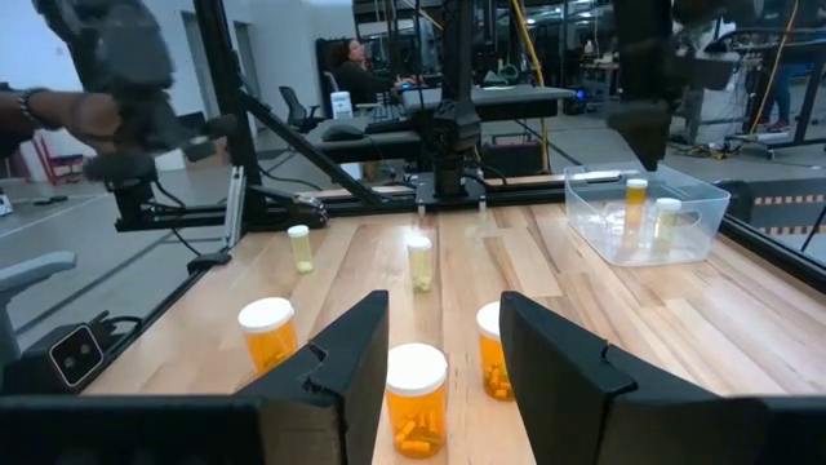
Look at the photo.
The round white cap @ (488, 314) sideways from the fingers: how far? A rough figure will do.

5 centimetres to the right

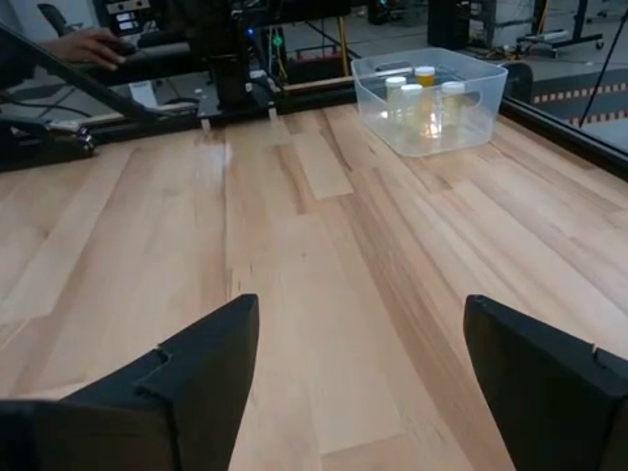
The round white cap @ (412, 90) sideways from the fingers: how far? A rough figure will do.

8 centimetres to the right

